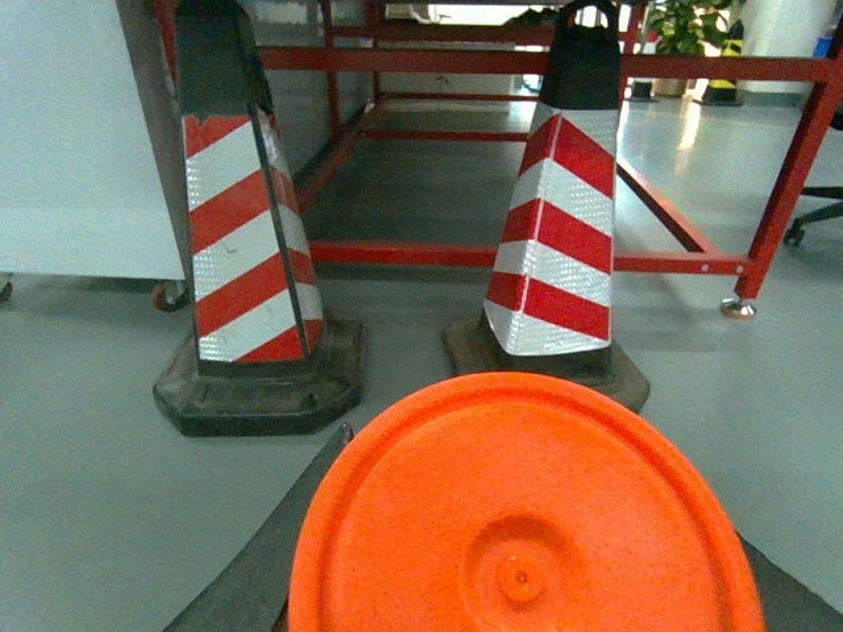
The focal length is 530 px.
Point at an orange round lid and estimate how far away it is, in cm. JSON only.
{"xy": [507, 500], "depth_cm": 6.4}
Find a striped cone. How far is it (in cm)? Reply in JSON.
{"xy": [268, 365], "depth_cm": 94.2}
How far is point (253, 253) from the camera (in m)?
0.857
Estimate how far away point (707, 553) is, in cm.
6.2
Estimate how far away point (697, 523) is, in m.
0.063
